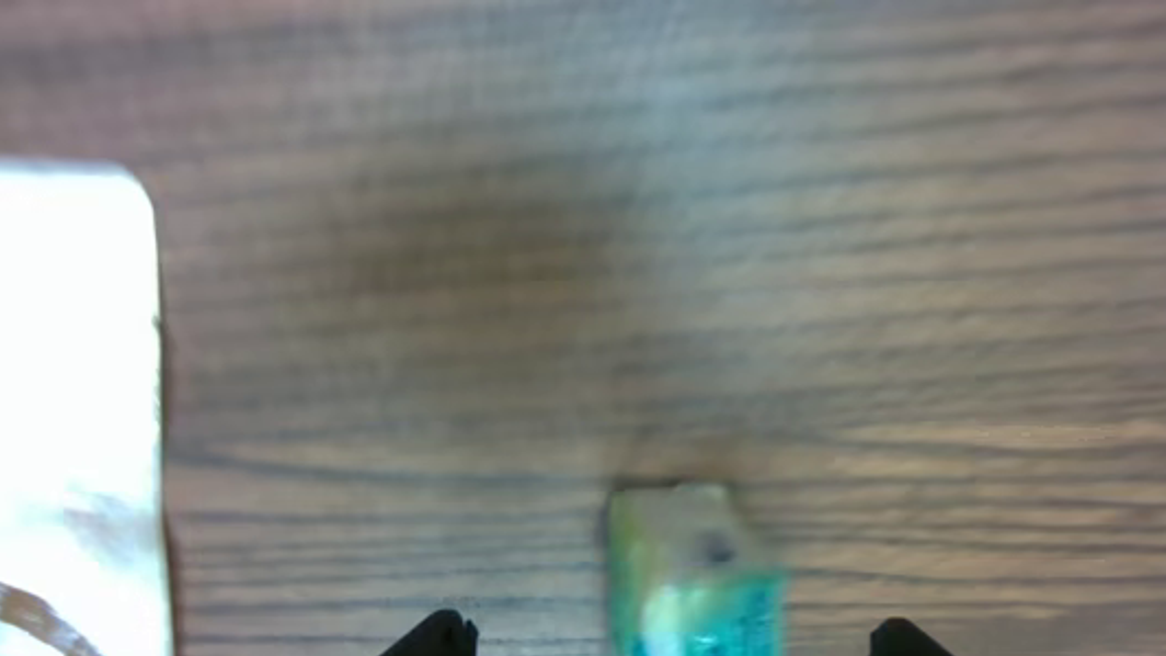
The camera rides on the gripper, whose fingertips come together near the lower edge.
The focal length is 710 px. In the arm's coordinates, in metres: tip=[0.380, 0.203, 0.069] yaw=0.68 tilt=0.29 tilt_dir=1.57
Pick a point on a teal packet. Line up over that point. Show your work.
Teal packet: pixel (698, 578)
Spot straight below the gripper: (654, 552)
Error right in the picture ≈ 0.006 m
Error up in the picture ≈ -0.002 m
Picture right, in the arm's axes = (cos(yaw), sin(yaw)) = (cos(0.68), sin(0.68)) = (0.778, 0.629)
Picture up, in the arm's axes = (-sin(yaw), cos(yaw)) = (-0.629, 0.778)
Move = error right × picture right + error up × picture up = 0.006 × (0.778, 0.629) + (-0.002) × (-0.629, 0.778) = (0.006, 0.002) m
New position = tip + move = (0.380, 0.203) + (0.006, 0.002) = (0.386, 0.205) m
Length of the move = √(0.006² + 0.002²) = 0.006 m
Lined up before the move (within 0.02 m)? 0.006 < 0.02, so yes
